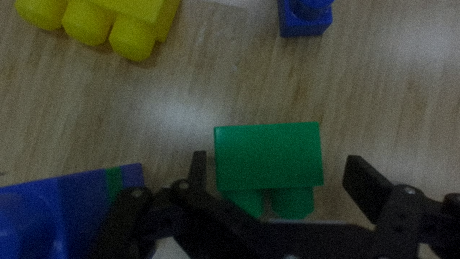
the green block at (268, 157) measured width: 61 mm
